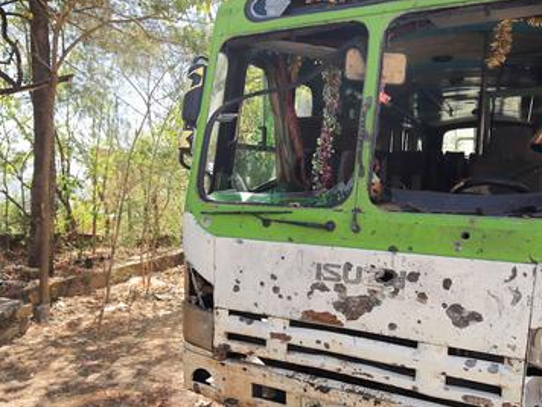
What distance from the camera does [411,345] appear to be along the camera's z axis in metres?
2.34

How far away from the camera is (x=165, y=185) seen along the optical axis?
26.7 feet

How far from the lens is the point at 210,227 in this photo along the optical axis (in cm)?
284

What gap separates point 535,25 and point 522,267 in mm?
1454

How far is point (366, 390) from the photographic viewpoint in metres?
2.41

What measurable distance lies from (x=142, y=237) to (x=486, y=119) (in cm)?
562

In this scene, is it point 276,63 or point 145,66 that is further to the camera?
point 145,66

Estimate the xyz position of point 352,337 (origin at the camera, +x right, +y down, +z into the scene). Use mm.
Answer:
(387, 632, 2441)

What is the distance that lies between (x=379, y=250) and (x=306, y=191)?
71 cm

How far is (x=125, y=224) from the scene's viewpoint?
847 cm

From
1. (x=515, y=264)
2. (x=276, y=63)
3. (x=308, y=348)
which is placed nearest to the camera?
(x=515, y=264)

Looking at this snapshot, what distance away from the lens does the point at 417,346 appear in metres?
2.30

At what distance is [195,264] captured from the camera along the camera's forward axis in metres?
2.91

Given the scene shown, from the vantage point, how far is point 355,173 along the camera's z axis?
251 cm

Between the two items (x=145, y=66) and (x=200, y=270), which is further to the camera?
(x=145, y=66)

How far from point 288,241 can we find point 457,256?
813 millimetres

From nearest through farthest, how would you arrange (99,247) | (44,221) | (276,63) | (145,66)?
(276,63) < (44,221) < (145,66) < (99,247)

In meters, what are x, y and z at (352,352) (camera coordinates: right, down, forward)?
(0.38, 0.70, 2.42)

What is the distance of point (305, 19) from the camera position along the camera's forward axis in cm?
272

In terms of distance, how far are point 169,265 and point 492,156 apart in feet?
21.5

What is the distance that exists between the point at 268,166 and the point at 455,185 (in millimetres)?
1180

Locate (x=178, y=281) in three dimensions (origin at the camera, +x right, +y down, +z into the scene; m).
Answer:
(-1.45, 1.23, 8.30)
